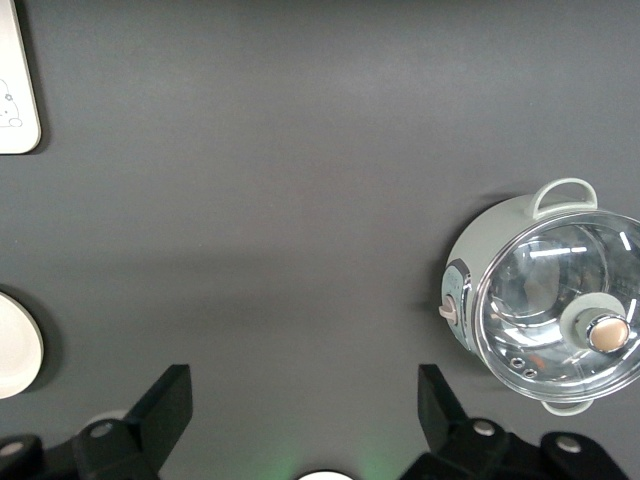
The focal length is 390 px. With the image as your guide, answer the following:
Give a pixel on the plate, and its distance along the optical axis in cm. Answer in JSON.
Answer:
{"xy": [13, 345], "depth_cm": 61.1}

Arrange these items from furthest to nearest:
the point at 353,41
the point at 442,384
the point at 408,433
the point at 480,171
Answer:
1. the point at 408,433
2. the point at 480,171
3. the point at 353,41
4. the point at 442,384

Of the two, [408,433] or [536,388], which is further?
[408,433]

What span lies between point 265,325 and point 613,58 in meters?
0.60

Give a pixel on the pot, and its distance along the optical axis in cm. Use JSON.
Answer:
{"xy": [546, 294], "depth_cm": 53.4}

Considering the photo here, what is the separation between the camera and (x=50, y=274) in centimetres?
59.1

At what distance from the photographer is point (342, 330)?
604 millimetres

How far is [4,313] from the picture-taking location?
59.7 centimetres

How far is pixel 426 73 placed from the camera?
1.669 ft

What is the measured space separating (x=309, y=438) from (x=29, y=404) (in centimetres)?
47.7

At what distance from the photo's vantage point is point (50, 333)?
616mm

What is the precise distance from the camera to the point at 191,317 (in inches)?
23.76

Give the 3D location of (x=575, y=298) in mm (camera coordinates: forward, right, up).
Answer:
(432, 285, -64)

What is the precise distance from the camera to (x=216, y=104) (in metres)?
0.52

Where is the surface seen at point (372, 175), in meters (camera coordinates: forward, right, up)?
(0.543, 0.070, 0.093)

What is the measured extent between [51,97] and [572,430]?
0.95 metres

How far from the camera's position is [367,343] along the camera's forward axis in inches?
23.94

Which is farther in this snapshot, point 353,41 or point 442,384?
point 353,41

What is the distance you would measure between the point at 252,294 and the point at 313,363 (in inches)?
5.89
